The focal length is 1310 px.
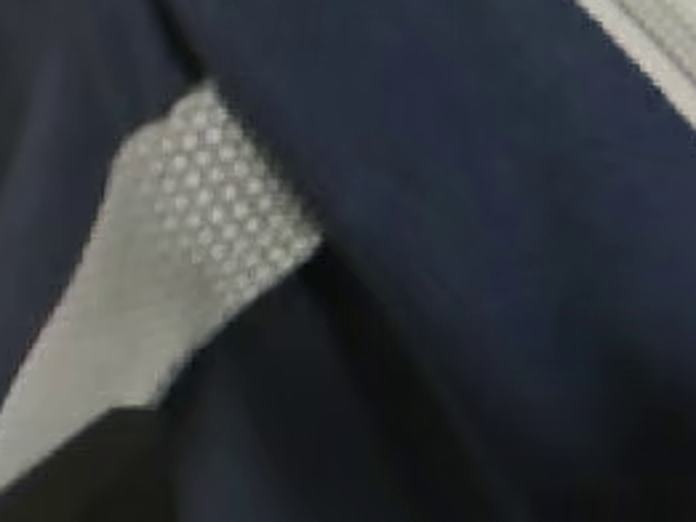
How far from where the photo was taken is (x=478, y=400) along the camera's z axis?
0.116 metres

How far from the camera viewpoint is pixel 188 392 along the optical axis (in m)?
0.127

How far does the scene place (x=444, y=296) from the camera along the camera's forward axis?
0.115 meters

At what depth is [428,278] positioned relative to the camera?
0.115 metres

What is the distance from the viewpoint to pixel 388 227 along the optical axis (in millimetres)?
115

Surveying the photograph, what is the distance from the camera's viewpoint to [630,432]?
0.117 meters

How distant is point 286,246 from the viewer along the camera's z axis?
0.119 metres
